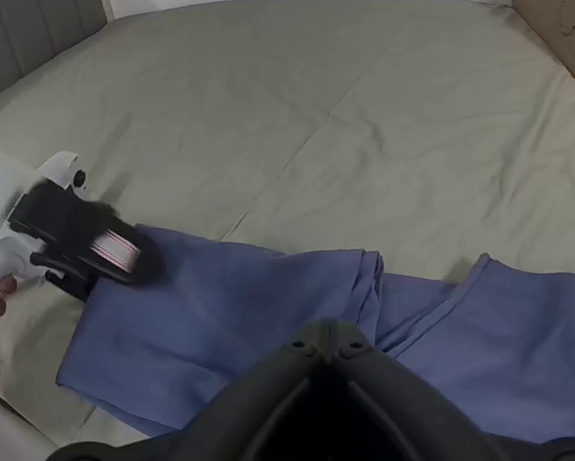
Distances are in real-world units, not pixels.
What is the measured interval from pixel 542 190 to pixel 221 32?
757 millimetres

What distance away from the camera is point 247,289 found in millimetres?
252

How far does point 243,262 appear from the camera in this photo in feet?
0.876

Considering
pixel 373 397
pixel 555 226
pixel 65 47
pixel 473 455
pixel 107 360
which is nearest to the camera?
pixel 473 455

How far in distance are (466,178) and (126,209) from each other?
1.169 ft

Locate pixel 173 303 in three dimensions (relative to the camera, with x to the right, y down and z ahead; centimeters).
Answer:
(-8.3, 5.4, 24.9)

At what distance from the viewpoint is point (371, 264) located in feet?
0.784

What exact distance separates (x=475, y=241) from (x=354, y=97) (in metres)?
0.277

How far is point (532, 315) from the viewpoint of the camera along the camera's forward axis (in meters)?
0.193

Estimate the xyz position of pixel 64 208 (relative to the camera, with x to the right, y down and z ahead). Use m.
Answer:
(-0.148, -0.009, 0.208)

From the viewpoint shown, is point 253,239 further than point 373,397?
Yes

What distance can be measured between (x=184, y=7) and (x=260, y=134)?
3.223ft

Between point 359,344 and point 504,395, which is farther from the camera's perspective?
point 504,395

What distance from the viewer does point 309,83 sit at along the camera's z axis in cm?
50.0

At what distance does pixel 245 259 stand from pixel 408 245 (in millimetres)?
133

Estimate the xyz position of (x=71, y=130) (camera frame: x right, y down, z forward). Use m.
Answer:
(-0.364, -0.150, 0.509)

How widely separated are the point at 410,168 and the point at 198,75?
0.421 m

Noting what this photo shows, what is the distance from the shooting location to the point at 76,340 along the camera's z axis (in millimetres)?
232

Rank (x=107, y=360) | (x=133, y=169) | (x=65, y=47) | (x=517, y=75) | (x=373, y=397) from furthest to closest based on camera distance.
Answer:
(x=65, y=47)
(x=517, y=75)
(x=133, y=169)
(x=107, y=360)
(x=373, y=397)

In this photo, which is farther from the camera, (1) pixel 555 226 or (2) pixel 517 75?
(2) pixel 517 75

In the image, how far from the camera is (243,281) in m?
0.257

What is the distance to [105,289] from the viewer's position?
257 mm

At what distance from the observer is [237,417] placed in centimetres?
6.9
